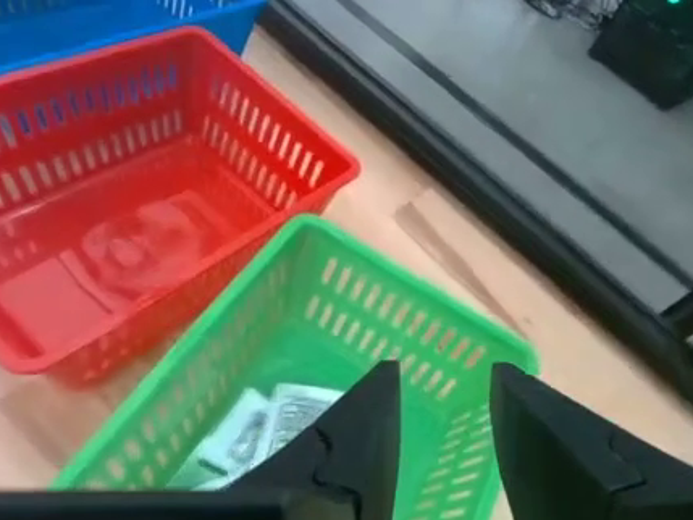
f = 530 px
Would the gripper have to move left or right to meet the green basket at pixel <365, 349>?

left

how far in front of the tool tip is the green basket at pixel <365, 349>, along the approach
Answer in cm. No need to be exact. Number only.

12

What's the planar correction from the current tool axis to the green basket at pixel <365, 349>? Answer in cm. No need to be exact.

left: 2, down: 5

